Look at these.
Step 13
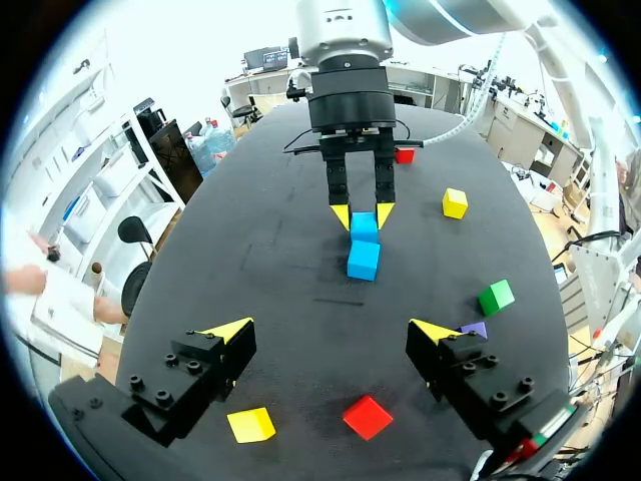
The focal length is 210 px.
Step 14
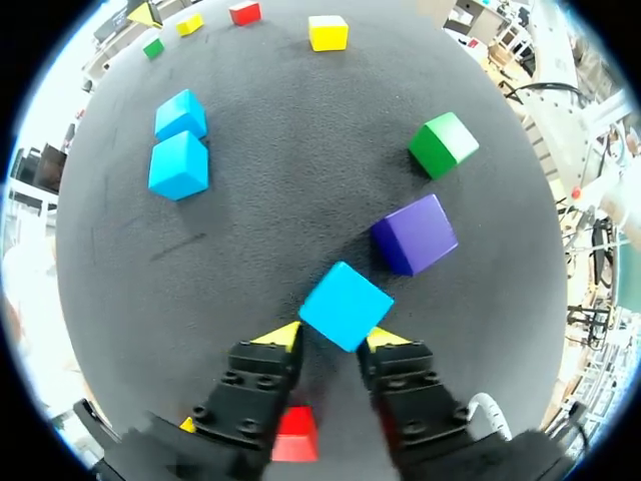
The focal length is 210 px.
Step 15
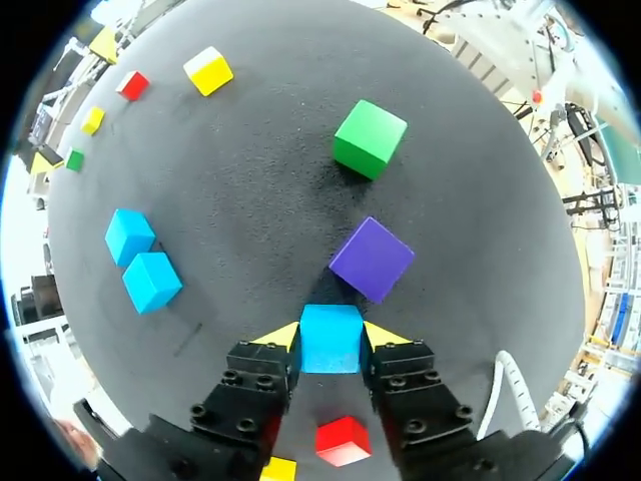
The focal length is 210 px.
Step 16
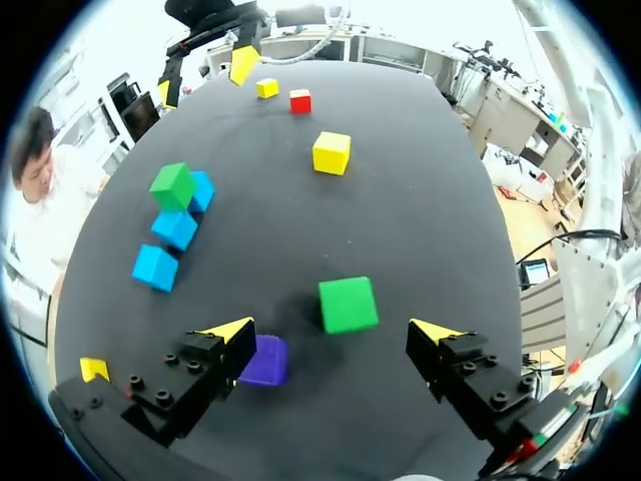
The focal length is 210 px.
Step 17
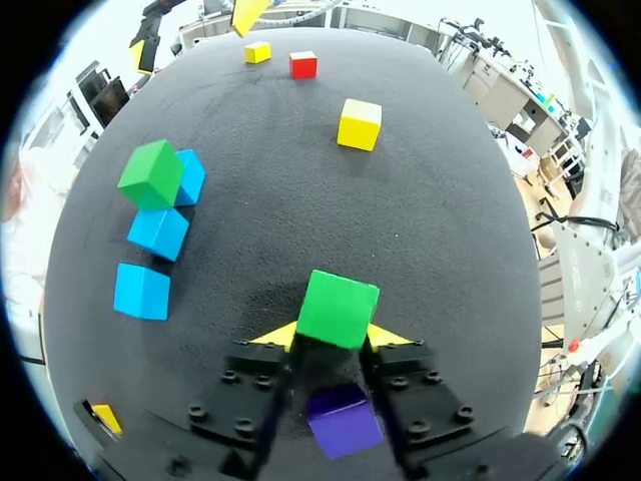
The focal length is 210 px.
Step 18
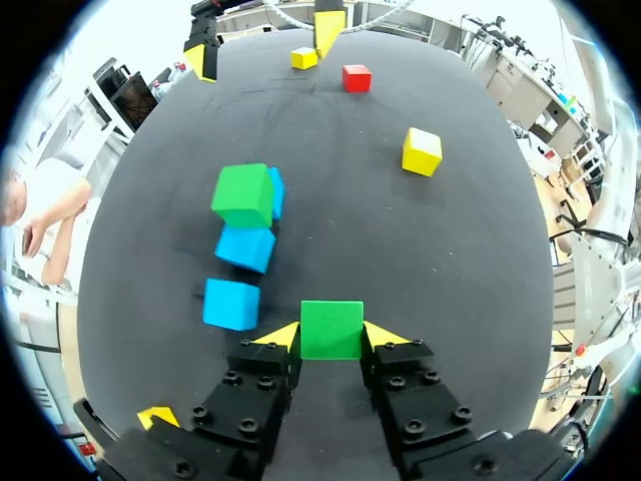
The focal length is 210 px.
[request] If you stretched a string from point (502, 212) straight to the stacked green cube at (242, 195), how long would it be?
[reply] The stacked green cube at (242, 195) lies at a distance from point (502, 212) of about 24.8 centimeters.
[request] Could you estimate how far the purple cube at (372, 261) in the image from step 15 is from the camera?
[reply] The camera sees the purple cube at (372, 261) in the image from step 15 at a depth of 9.4 centimeters.
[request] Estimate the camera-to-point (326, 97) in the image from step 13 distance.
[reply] The camera is separated from point (326, 97) in the image from step 13 by 12.3 centimeters.
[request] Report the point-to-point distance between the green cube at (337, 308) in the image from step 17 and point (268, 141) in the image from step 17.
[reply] The estimated distance from point (268, 141) in the image from step 17 to the green cube at (337, 308) in the image from step 17 is 14.7 centimeters.
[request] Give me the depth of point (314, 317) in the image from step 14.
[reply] From where the picture was taken, point (314, 317) in the image from step 14 is about 8.8 centimeters away.
